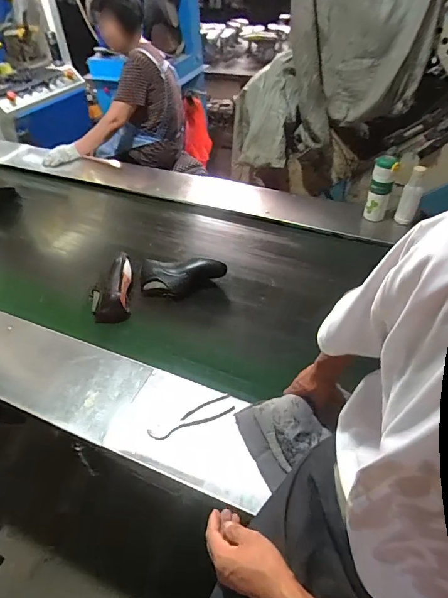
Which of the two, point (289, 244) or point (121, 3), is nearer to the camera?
point (289, 244)

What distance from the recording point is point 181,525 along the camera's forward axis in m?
1.184

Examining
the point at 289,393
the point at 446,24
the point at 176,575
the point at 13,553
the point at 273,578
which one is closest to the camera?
the point at 273,578

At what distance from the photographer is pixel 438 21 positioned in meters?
1.467

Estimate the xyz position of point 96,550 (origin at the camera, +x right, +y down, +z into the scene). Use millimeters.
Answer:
(-375, 738, 1149)

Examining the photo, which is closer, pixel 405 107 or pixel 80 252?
pixel 80 252

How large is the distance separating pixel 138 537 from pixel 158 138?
180.6cm

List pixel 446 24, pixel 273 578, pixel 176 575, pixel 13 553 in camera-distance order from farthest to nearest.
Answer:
pixel 446 24 > pixel 13 553 > pixel 176 575 > pixel 273 578

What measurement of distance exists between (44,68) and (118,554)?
8.471 feet

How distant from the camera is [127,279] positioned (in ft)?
3.892

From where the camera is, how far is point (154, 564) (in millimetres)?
1091

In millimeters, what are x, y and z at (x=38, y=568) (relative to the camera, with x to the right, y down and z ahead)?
(-587, 852, 1240)

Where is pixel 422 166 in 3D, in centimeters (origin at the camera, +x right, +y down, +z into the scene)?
(71.2, -47.6, 140.3)

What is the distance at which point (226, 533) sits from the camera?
566mm

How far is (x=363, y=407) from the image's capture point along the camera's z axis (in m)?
0.544

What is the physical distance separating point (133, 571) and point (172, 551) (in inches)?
4.43

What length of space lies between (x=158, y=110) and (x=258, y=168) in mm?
616

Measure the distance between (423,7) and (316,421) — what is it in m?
1.602

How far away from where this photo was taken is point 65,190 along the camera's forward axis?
67.28 inches

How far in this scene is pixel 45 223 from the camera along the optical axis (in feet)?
5.774

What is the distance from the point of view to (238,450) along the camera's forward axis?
2.799 ft

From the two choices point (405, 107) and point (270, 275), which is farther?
point (405, 107)

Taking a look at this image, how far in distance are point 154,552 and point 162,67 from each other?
197.5 centimetres
